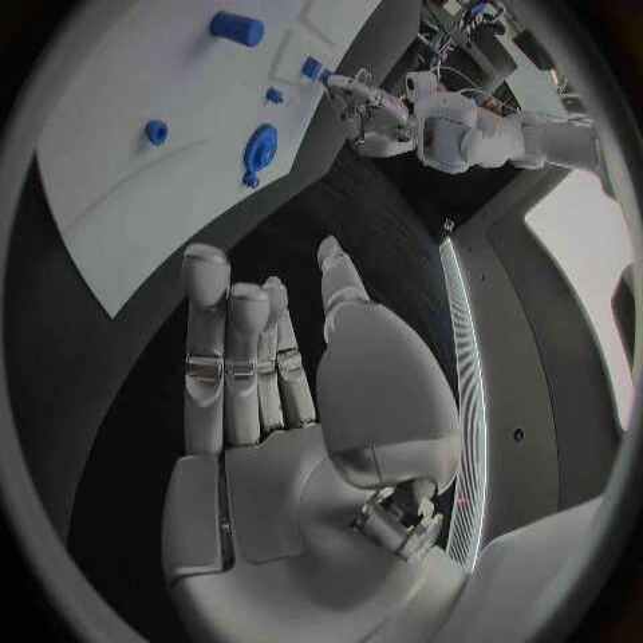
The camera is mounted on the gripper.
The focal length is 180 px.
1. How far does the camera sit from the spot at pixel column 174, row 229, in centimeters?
15.8
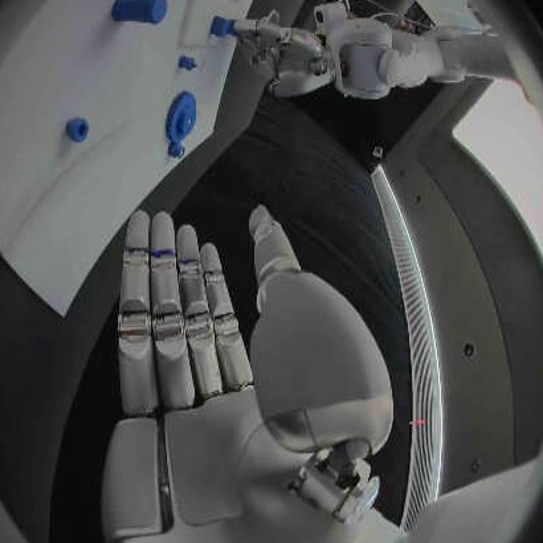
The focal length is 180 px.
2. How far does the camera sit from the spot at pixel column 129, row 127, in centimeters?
12.2
